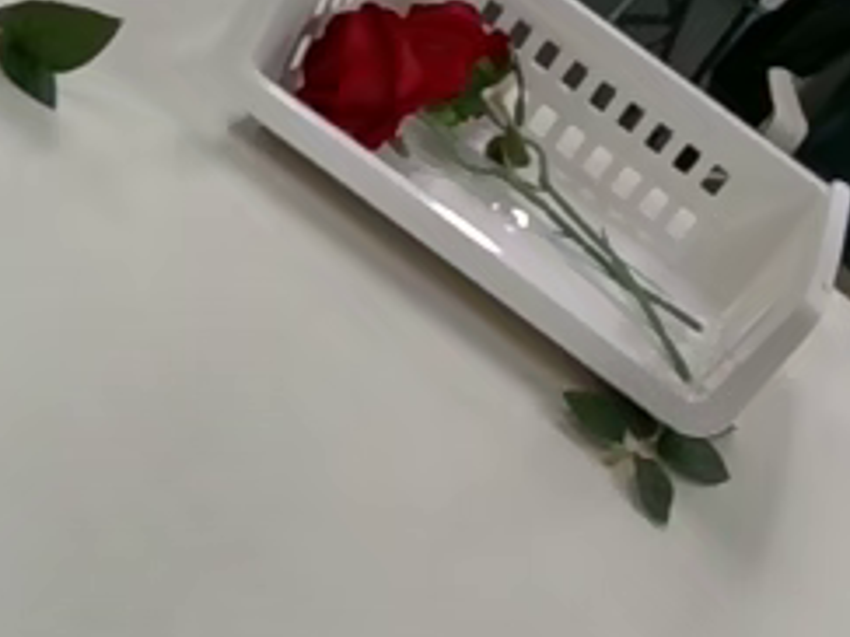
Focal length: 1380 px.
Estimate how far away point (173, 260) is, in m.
0.680
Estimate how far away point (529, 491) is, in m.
0.694
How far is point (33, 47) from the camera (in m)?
0.723
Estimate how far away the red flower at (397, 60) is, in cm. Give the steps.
Physical span ≈ 7.1 cm
Edges: (365, 7), (426, 106)
Span in pixels = √((426 − 365)² + (106 − 7)²) = 116 px
Distance from the camera = focal length × physical span / span in pixels = 1380 × 7.1 / 116 = 84.5 cm
